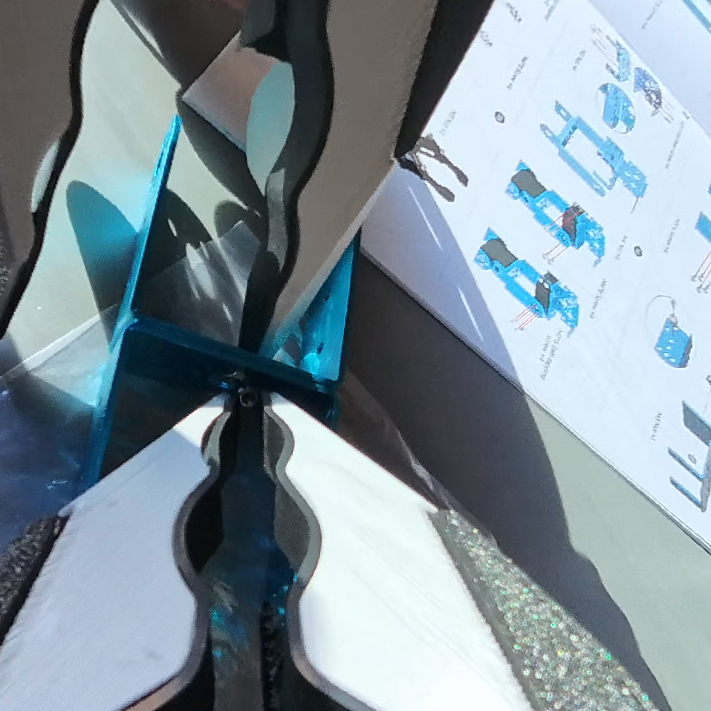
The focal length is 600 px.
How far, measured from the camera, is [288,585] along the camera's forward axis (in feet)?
0.50

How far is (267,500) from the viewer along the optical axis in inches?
6.19

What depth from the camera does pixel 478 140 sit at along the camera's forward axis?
265 mm

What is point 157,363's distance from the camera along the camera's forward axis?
0.462 ft

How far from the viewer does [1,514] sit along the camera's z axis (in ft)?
0.39

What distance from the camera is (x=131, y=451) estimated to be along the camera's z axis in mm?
142

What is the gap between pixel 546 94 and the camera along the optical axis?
29.7 cm

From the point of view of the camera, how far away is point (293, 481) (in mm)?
99

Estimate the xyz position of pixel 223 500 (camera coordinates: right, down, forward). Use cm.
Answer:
(-3.7, 4.0, 15.0)

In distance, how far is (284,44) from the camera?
0.481ft

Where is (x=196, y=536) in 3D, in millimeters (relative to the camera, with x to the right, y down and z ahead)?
(-27, 31, 92)

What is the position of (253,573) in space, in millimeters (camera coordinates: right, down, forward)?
(-29, 59, 148)
